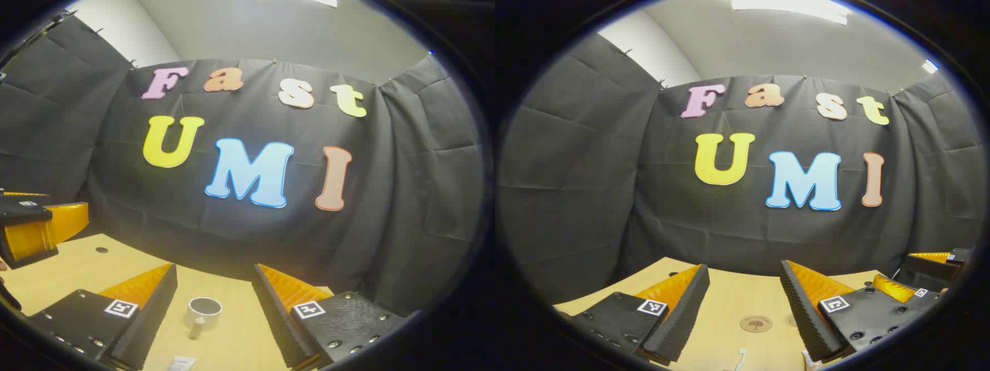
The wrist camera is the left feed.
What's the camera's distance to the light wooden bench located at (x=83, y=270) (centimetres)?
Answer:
32.0
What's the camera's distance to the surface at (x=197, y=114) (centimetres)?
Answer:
82.2
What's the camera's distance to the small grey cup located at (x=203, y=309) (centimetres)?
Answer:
34.0
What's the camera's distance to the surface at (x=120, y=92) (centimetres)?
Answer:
83.1
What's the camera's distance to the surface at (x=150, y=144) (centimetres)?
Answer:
79.1
